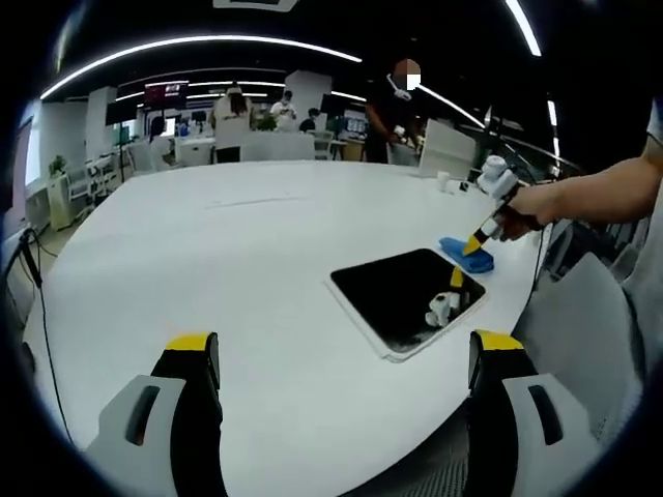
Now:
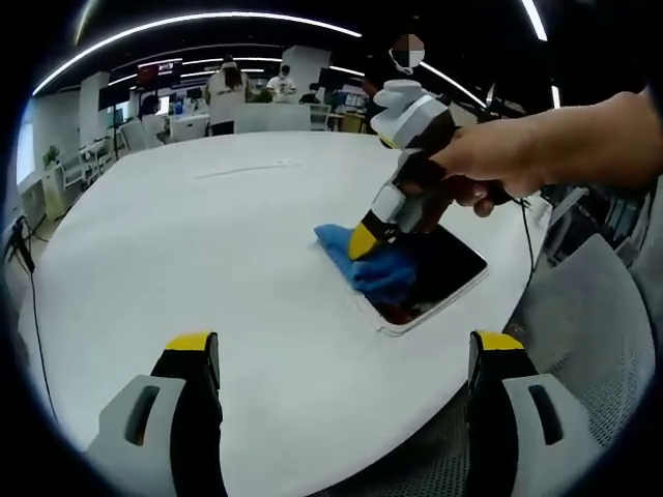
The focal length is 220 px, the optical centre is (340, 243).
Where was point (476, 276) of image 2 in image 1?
[475, 303]
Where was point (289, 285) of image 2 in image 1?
[301, 317]
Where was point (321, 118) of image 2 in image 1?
[324, 145]
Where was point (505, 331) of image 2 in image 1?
hidden
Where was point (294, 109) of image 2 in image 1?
[299, 138]
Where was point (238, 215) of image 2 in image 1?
[250, 249]
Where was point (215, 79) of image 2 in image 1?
[221, 104]
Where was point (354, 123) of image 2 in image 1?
[356, 150]
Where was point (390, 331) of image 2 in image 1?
[393, 358]
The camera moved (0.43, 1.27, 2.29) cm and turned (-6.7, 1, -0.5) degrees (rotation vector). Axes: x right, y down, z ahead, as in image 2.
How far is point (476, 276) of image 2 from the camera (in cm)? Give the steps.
In image 1: (475, 303)
Lens distortion: too large to triangulate
Depth: about 28.1 cm
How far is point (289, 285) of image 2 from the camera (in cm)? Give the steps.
In image 1: (301, 317)
Lens distortion: small
Without the rotation = (301, 317) rotated by (6.7, -1, 0.5) degrees = (298, 289)
Parallax in x = 298 - 289 = 9 px, too small to triangulate
Depth: about 23.3 cm
